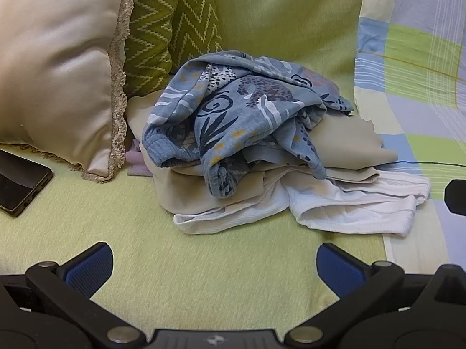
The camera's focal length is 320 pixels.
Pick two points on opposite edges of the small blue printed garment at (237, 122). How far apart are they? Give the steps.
True size ≈ 15.1 cm
Edges: (162, 93), (317, 154)
Size in the image = √((317 - 162)² + (154 - 93)²) = 167 px
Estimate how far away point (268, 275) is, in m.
0.24
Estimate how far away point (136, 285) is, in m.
0.23
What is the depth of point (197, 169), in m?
0.27
